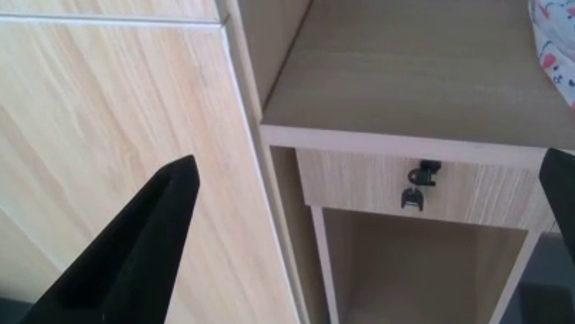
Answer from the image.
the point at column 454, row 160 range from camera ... 45 cm
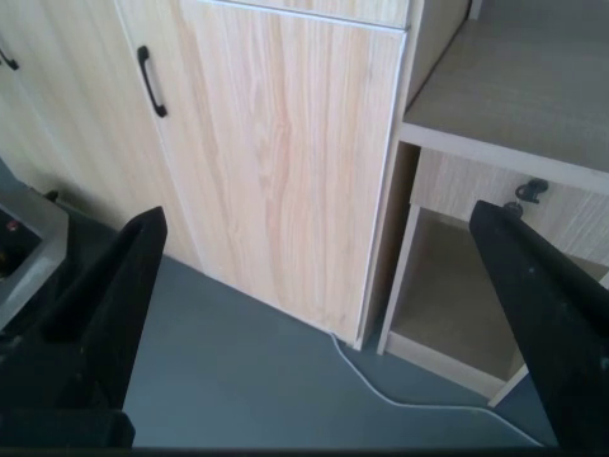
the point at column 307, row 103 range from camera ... 57 cm
